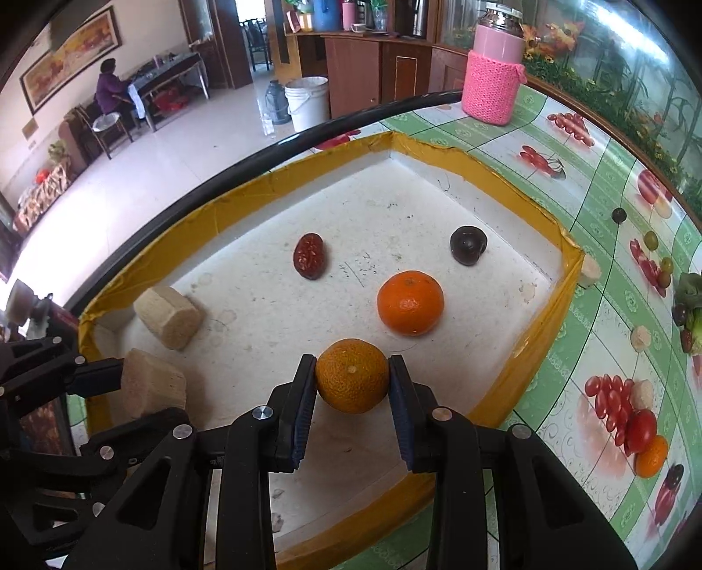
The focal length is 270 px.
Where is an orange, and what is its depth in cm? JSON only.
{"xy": [352, 380], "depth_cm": 10.0}
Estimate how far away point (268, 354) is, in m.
0.144
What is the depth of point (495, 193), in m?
0.161
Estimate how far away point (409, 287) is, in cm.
13.1
